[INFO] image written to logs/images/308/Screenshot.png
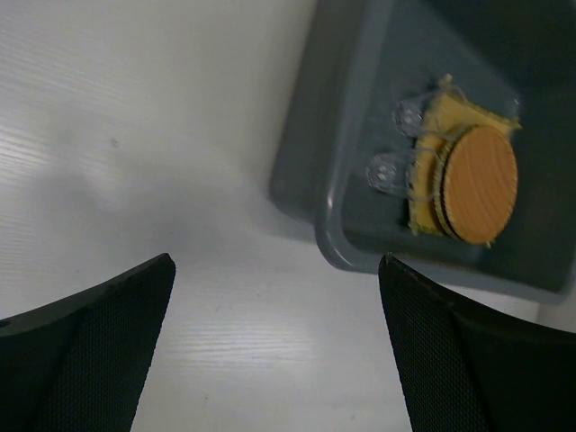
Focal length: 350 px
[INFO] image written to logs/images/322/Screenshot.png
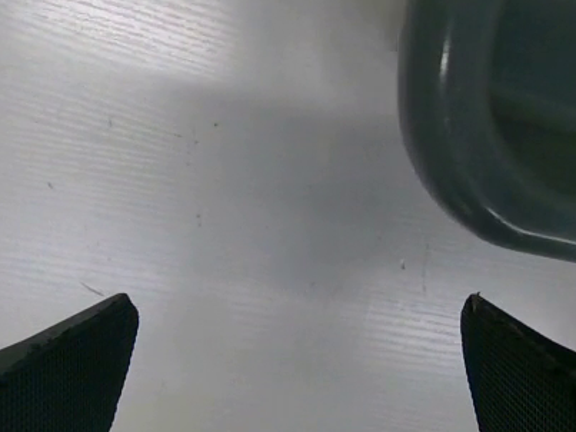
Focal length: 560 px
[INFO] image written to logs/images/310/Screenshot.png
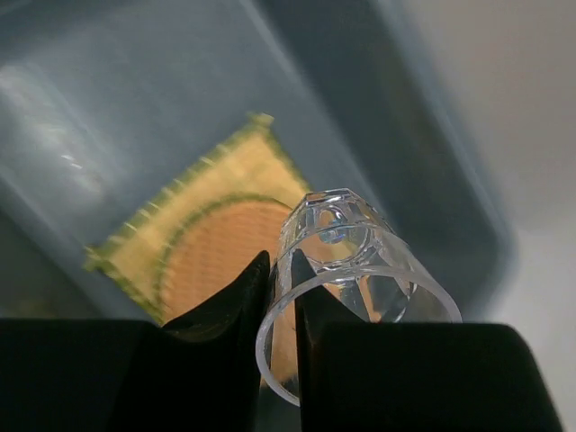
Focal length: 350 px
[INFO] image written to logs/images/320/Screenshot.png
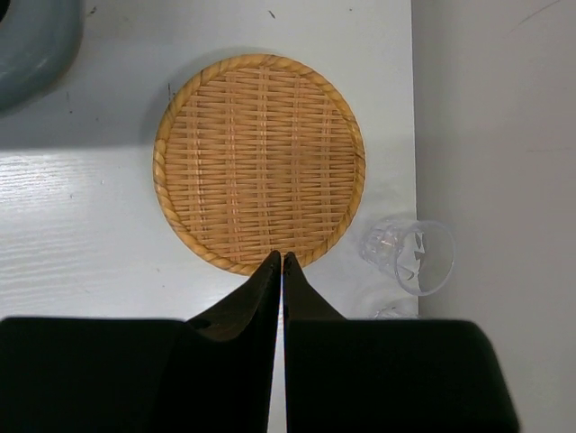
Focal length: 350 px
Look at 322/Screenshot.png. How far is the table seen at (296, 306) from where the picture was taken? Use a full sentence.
From where the picture was taken, the table seen at (296, 306) is about 30.6 centimetres away.

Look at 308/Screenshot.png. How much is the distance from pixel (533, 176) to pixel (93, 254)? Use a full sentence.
The distance of pixel (533, 176) from pixel (93, 254) is about 64.6 centimetres.

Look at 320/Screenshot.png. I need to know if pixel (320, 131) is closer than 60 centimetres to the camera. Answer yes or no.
yes

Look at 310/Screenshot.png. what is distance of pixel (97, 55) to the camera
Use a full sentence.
The picture puts pixel (97, 55) at a depth of 32.0 centimetres.

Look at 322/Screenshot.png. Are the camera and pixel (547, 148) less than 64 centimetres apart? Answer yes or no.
yes

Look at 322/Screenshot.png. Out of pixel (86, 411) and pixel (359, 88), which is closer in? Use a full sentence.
Pixel (86, 411) and pixel (359, 88) differ in depth, and the closer of them is pixel (86, 411).

